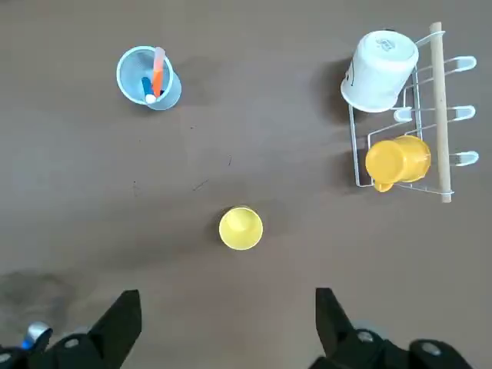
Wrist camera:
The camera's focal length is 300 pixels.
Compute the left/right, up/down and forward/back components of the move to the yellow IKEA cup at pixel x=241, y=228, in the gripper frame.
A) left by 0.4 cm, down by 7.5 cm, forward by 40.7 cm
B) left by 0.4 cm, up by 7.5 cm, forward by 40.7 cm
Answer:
A
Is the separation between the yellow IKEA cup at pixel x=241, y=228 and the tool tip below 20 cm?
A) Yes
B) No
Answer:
B
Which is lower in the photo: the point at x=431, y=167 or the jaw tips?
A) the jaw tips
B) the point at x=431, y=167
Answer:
A
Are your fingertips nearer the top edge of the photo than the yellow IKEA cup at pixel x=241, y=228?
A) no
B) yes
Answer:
A
